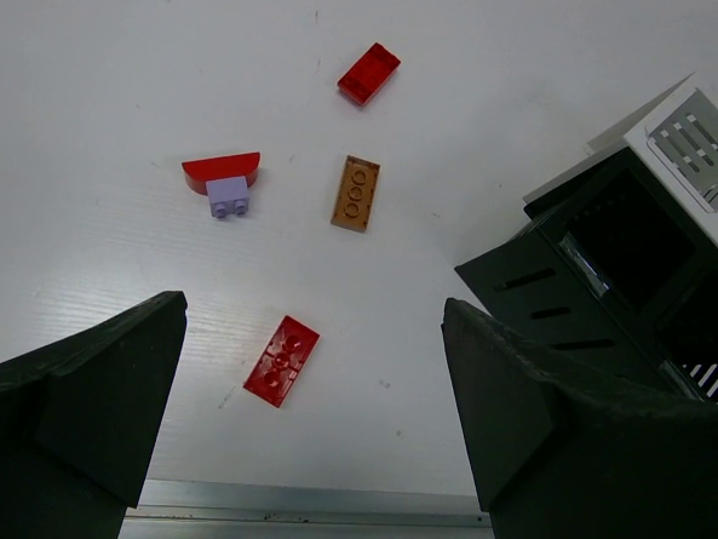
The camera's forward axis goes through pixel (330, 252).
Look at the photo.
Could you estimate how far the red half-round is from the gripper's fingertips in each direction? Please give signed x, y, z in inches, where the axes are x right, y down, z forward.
-3.2, -3.2, 9.1
